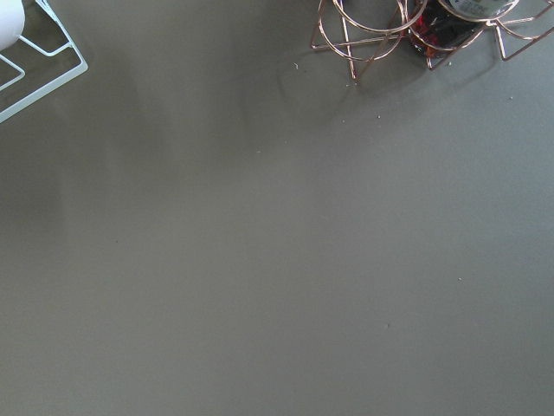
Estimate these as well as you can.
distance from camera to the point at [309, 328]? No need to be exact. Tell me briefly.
From the lens, the point at [309, 328] is about 44 centimetres away.
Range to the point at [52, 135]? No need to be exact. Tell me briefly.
The distance from the camera to the point at [52, 135] is 43 centimetres.
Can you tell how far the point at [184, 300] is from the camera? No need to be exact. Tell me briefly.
From where the picture was taken, the point at [184, 300] is about 43 centimetres away.
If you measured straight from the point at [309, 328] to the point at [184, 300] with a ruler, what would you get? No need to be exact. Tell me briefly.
Measured point to point, the point at [309, 328] and the point at [184, 300] are 14 centimetres apart.
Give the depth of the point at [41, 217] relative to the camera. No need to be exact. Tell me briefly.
From where the picture was taken, the point at [41, 217] is about 42 centimetres away.
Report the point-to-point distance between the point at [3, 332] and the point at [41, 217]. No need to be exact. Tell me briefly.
The point at [41, 217] lies at a distance from the point at [3, 332] of about 13 centimetres.
